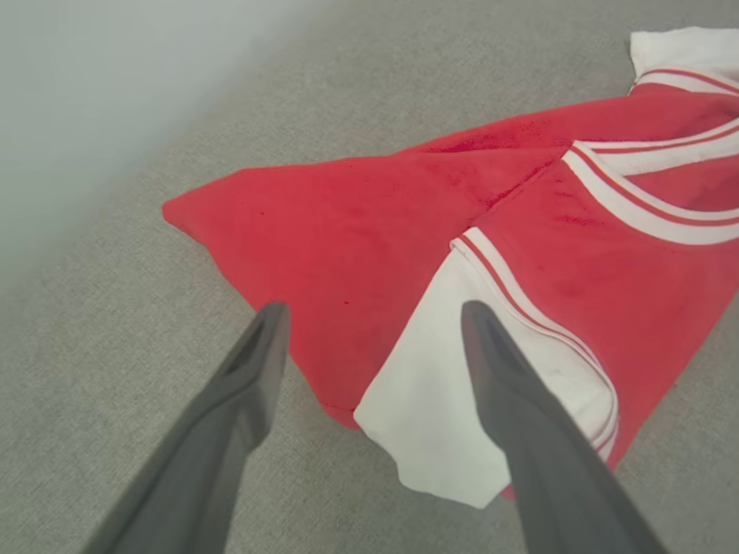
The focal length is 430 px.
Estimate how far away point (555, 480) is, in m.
0.065
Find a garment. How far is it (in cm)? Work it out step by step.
Position in the image: (583, 214)
Opposite edges: (522, 116), (634, 434)
Size in pixels = √((634 − 522)² + (434 − 116)²) = 337 px
Physical size ≈ 19.1 cm
Distance from the camera = focal length × physical size / size in pixels = 430 × 19.1 / 337 = 24.4 cm
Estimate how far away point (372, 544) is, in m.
0.202
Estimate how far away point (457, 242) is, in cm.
23.1
